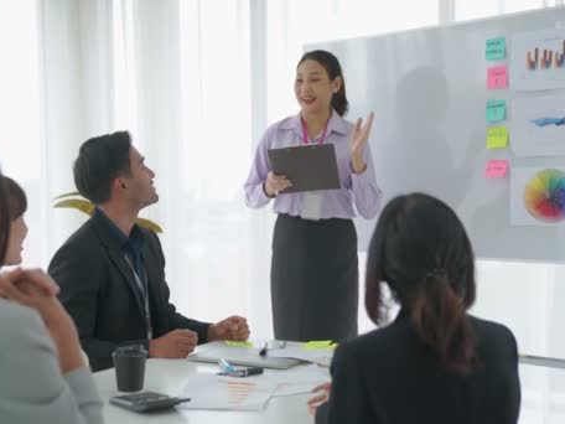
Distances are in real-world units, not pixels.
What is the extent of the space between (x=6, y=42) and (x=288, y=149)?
2263 mm

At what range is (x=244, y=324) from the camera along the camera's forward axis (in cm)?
234

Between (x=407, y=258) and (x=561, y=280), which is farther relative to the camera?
(x=561, y=280)

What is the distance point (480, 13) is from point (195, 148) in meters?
1.82

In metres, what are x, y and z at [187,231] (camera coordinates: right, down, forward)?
(-0.56, 0.11, 4.57)

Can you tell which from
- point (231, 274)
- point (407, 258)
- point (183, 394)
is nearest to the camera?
point (407, 258)

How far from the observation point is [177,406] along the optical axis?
1.60 meters

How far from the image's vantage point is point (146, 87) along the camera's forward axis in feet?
15.4

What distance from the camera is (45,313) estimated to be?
1.20 m

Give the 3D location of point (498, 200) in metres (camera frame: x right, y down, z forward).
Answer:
(0.88, -0.05, 3.18)

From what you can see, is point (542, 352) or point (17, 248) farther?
point (542, 352)

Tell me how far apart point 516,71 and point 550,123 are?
0.85 ft

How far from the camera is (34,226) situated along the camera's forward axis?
183 inches

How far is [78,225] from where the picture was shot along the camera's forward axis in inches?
192

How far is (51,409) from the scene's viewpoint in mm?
995

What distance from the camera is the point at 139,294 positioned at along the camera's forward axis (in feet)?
7.61

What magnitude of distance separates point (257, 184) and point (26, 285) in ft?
7.65

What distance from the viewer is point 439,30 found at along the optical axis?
3.34m

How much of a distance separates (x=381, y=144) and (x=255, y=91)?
3.22 feet

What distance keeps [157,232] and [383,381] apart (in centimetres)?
319

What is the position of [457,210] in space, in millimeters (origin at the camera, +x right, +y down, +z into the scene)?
(743, -8, 3308)

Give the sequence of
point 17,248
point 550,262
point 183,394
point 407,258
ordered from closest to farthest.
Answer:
point 407,258 < point 183,394 < point 17,248 < point 550,262

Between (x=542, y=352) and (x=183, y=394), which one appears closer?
(x=183, y=394)
